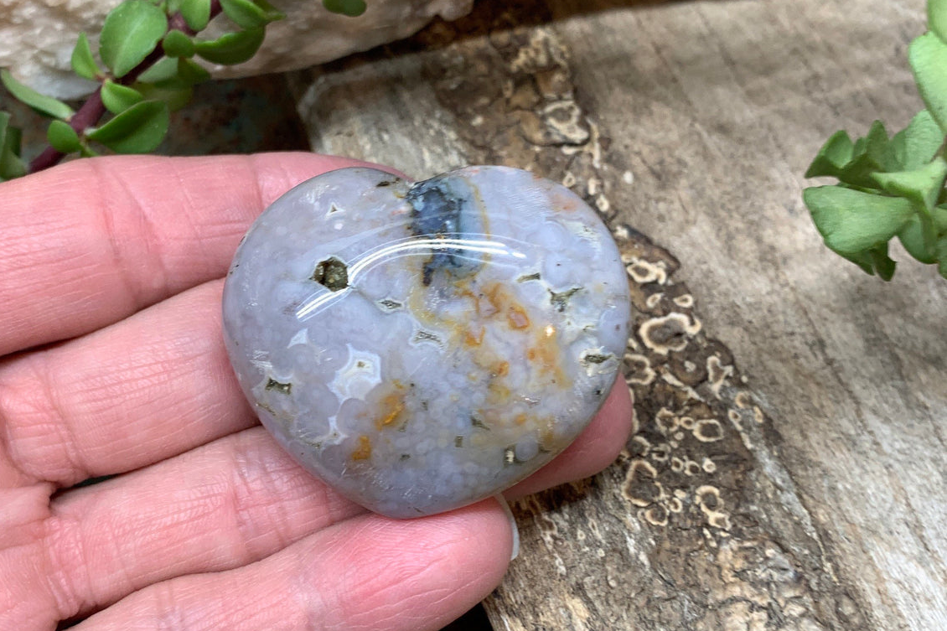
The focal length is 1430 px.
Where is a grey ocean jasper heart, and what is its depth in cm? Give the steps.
Pixel: (424, 330)
Opposite edges: (228, 345), (628, 312)
Size in pixels = √((628 - 228)² + (345 - 312)²) = 401 px
Real size ≈ 5.7 cm
Depth = focal length × real size / size in pixels = 1430 × 5.7 / 401 = 20.3 cm
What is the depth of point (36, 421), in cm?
22.7
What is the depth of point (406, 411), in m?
0.201
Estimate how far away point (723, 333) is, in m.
0.234
